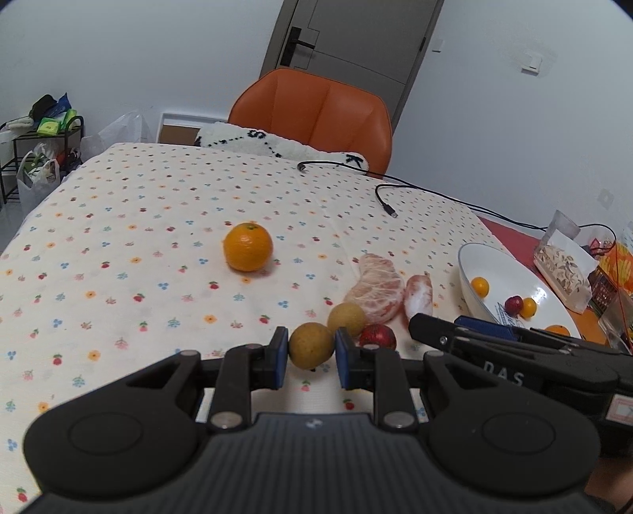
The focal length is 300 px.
Query: Tell me how wide the orange is. Report lengths in centimeters.
Result: Somewhere near 3.9 cm.
Query: Camera-wise, the small red fruit at pixel (378, 336) or the orange, which is closer?
Result: I'd say the small red fruit.
Query: Of the small tan round fruit at pixel (311, 344) and the tissue pack, which one is farther from the camera?
Result: The tissue pack, I'd say.
